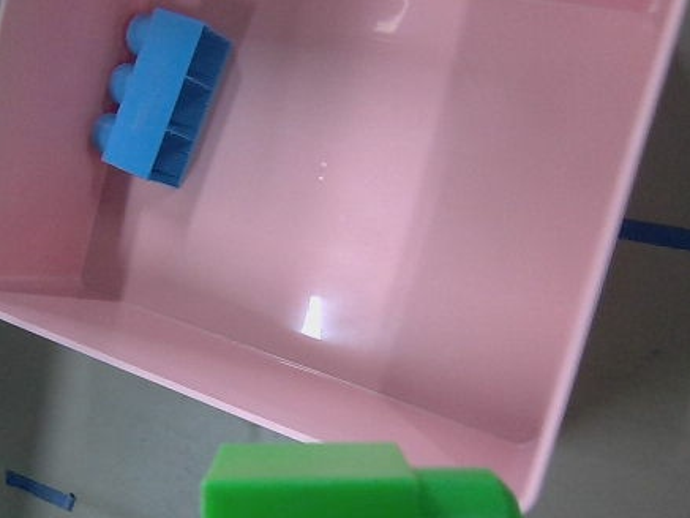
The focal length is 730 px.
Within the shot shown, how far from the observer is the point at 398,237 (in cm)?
40.5

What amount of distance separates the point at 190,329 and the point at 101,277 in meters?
0.08

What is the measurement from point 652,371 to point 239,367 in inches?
8.15

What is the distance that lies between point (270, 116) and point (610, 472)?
0.883 feet

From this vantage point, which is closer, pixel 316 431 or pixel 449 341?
pixel 316 431

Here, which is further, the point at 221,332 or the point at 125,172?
the point at 125,172

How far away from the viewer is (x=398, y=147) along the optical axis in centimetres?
40.8

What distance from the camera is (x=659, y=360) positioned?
357 mm

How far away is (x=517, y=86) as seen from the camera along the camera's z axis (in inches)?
15.27

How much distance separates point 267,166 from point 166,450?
0.19 meters

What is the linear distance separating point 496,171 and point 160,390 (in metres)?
0.24

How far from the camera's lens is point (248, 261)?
437 mm

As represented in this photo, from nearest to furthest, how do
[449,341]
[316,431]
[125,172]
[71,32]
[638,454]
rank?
[316,431], [638,454], [449,341], [71,32], [125,172]

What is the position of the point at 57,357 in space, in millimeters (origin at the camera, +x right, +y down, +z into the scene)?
(-196, 67, 487)

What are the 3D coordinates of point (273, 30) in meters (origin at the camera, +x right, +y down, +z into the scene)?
(-0.042, -0.135, 0.440)

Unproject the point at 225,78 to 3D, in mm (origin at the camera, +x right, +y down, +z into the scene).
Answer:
(-73, -110, 449)

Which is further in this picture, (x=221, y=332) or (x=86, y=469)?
(x=86, y=469)

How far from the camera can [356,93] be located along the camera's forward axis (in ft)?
1.38

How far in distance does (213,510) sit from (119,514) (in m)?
0.38

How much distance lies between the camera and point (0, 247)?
41.4cm

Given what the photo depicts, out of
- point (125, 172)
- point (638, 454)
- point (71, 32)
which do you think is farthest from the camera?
point (125, 172)

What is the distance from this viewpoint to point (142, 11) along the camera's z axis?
46.9 centimetres

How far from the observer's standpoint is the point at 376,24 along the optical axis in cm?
41.8
